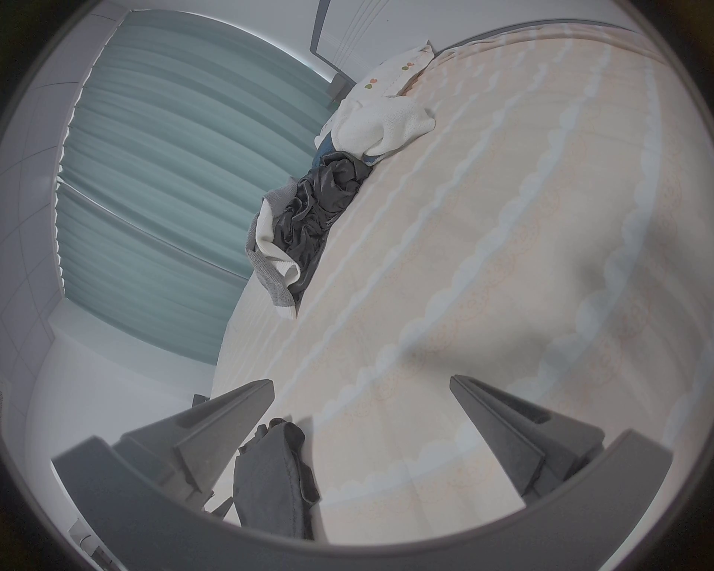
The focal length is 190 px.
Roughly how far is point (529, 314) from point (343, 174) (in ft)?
1.080

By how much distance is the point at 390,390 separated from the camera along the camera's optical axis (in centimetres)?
13.1

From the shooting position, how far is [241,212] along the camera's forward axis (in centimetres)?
131.9

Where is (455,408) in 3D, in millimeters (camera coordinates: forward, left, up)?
(92, -57, -71)

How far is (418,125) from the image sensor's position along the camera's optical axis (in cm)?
22.6

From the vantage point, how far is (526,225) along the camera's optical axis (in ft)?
0.314

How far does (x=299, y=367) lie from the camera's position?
0.805 ft

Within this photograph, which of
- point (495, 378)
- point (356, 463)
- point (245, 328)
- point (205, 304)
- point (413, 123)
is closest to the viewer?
point (495, 378)

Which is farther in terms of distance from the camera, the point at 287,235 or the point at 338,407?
the point at 287,235

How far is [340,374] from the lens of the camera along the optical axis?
178mm

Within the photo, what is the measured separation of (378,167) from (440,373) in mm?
334

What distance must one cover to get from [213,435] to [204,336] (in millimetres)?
2588

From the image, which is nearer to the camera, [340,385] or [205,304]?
[340,385]

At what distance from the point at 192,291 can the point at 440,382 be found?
2182 millimetres

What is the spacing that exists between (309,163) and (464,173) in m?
1.431

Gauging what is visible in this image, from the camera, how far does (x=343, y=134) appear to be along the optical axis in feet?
0.875

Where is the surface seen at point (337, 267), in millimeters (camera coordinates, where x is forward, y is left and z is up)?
(271, 27, 25)

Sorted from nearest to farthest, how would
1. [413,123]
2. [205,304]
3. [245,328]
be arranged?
1. [413,123]
2. [245,328]
3. [205,304]

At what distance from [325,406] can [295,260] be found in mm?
244

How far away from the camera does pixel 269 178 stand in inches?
48.81

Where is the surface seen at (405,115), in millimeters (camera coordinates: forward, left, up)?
(218, -71, 245)

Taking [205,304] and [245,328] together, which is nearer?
[245,328]

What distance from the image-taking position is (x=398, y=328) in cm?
14.9
